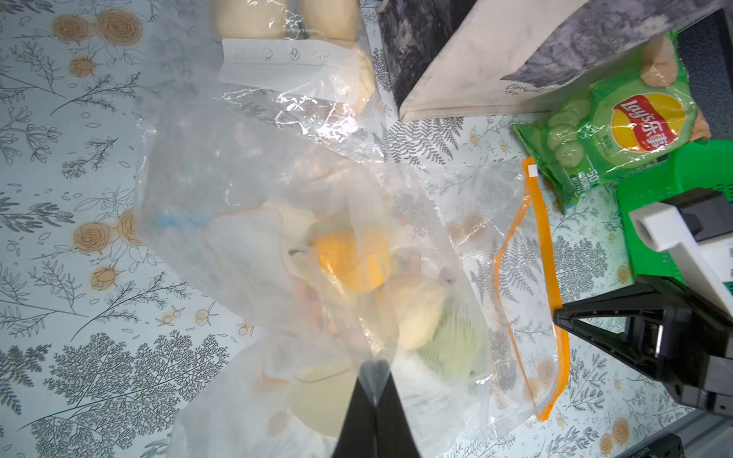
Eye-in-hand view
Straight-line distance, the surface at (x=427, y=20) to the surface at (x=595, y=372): 22.1 inches.
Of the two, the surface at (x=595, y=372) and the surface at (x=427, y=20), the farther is the surface at (x=595, y=372).
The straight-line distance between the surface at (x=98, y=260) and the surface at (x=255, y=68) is 9.2 inches.
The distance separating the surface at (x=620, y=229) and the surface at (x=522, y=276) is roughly 10.0 inches.
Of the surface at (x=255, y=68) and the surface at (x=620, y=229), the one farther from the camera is the surface at (x=620, y=229).
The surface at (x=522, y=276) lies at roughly 15.8 inches from the camera.
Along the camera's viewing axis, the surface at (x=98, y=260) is 9.8 inches out.
